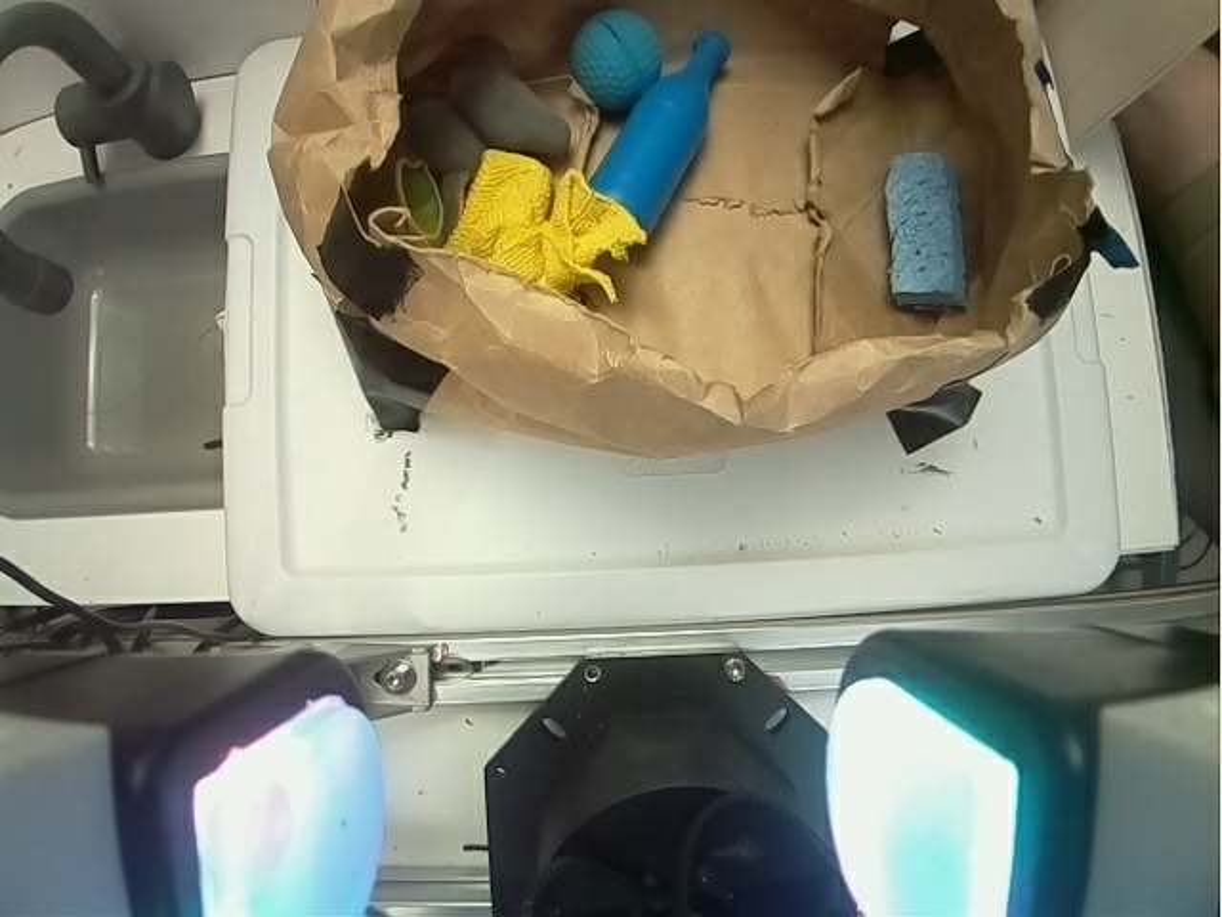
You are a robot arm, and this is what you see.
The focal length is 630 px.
Operator: What gripper opening do I need for the blue sponge in mm? A rough figure will do.
Robot: 30 mm.
Operator: How long is the blue sponge in reality in mm? A rough figure will do.
Robot: 68 mm.
Operator: Which sits further from the lens, the grey sink or the blue sponge?
Robot: The grey sink.
Operator: i need the depth for the white lid
In mm, please. A rough figure will do.
Robot: 277 mm.
Operator: how far apart the white lid located at (669, 545) and the blue sponge located at (927, 230)
In mm, please. A rough figure will do.
Robot: 173 mm.
